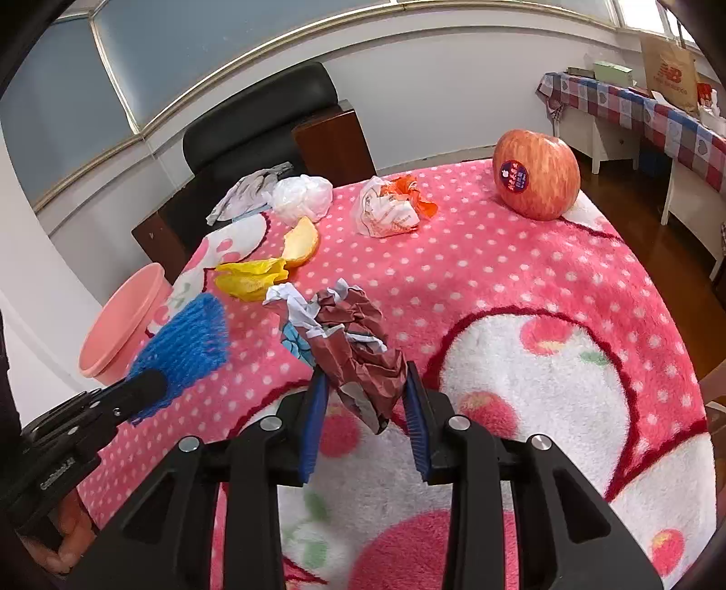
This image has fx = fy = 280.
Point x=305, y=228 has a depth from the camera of 278 mm.
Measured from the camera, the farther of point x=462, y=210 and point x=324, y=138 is point x=324, y=138.
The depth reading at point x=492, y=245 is 199 mm.
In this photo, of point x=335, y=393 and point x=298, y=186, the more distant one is point x=298, y=186.
